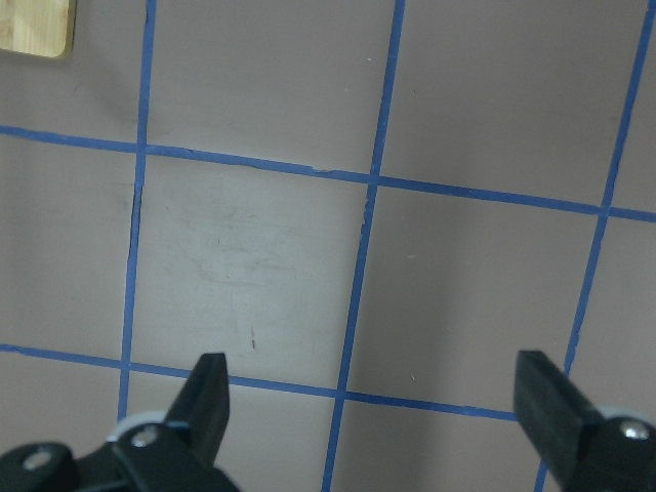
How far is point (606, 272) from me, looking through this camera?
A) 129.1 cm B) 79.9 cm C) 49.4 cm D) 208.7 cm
C) 49.4 cm
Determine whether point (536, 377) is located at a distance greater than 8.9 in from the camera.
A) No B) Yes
A) No
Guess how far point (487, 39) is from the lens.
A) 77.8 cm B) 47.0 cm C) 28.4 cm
B) 47.0 cm
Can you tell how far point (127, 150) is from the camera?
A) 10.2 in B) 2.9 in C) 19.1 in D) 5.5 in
C) 19.1 in
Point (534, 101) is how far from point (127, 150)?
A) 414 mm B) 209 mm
A) 414 mm
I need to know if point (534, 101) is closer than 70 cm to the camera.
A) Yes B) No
A) Yes
